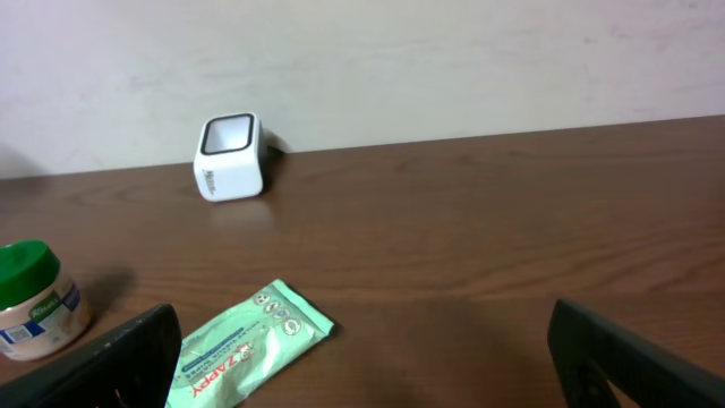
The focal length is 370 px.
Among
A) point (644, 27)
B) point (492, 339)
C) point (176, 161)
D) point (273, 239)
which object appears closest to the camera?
point (492, 339)

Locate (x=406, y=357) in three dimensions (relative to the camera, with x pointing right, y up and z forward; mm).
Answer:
(35, -114, 270)

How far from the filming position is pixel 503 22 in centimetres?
50.3

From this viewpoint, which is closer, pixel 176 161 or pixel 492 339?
pixel 492 339

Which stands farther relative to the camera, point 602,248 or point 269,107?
point 269,107

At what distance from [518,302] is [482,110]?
352 millimetres

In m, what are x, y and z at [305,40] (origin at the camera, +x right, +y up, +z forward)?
(-0.078, 0.235, 0.530)

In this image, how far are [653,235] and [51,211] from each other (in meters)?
0.777

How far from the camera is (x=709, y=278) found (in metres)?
0.298

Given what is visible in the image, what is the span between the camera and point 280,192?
20.21 inches

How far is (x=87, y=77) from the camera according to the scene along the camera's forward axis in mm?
584

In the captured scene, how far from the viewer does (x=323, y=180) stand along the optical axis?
20.82 inches

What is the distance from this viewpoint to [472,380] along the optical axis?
0.818 ft

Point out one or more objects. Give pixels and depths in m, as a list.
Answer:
- table (511, 227): 0.387 m

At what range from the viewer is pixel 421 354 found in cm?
27.1

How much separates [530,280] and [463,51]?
35.0 centimetres

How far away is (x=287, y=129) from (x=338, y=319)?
0.380 metres

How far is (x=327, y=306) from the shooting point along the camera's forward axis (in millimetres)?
322
